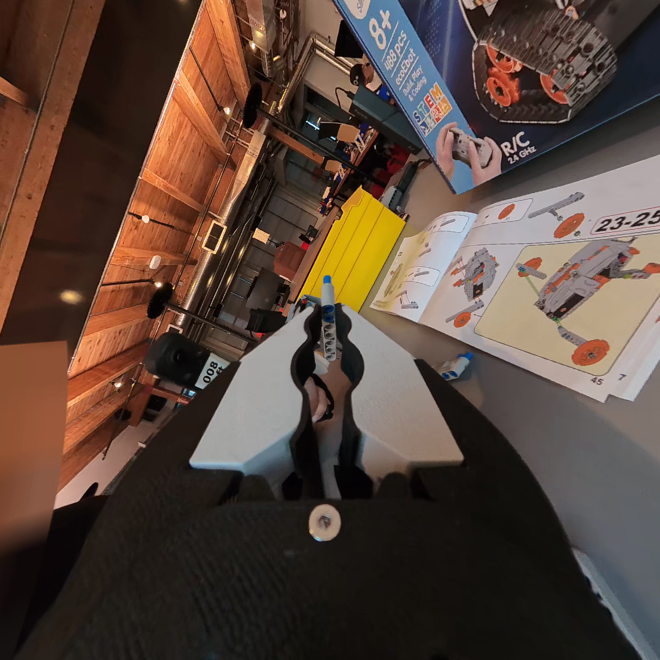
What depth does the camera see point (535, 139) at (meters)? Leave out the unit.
0.19
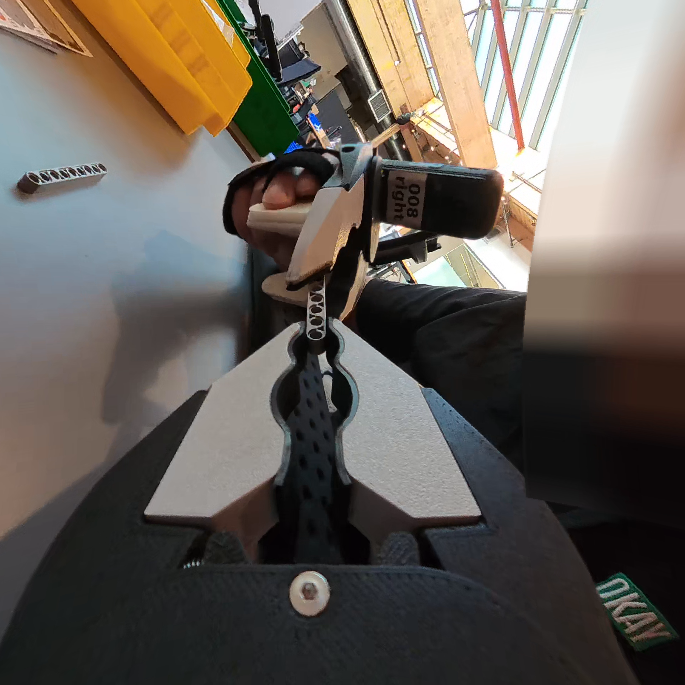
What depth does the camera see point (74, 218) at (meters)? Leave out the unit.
0.19
